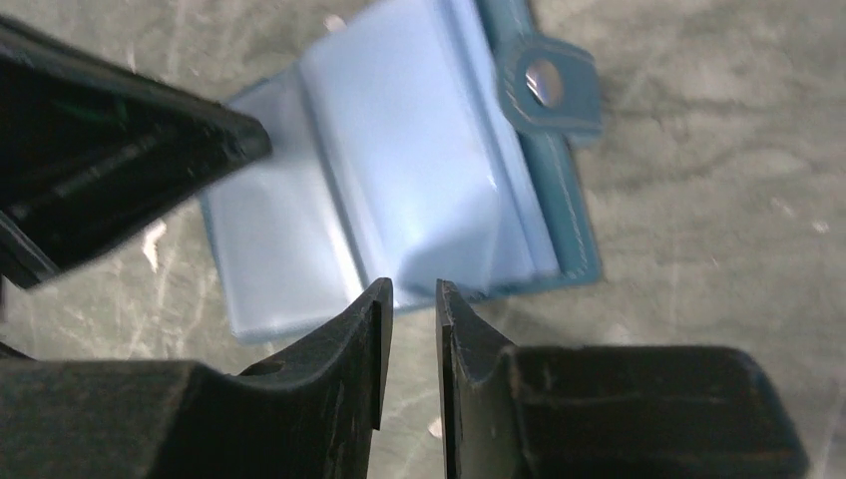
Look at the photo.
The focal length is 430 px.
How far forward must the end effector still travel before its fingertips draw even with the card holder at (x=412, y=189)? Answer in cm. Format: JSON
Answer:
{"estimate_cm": 3.0}
